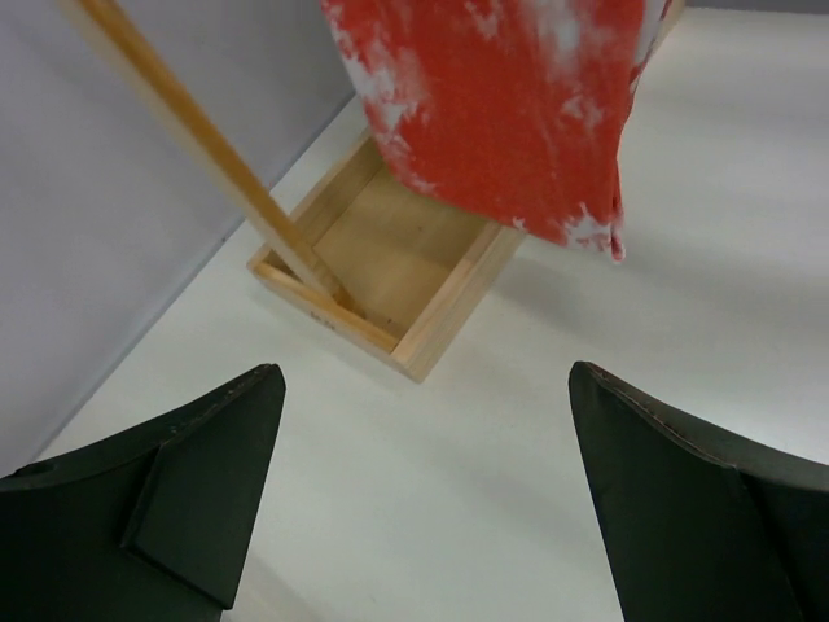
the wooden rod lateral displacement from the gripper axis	0.172 meters left.
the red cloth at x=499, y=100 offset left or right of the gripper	0.039 meters right.
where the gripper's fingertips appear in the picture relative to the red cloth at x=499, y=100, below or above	Below.
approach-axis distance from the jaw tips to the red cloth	0.181 meters.
